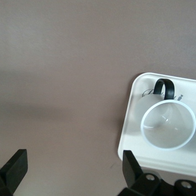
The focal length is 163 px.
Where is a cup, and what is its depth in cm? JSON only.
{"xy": [168, 125], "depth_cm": 35.7}
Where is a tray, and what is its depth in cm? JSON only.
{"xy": [129, 120], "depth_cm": 36.9}
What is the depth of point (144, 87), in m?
0.35
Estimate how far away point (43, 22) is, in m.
0.35
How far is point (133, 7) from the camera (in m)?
0.33
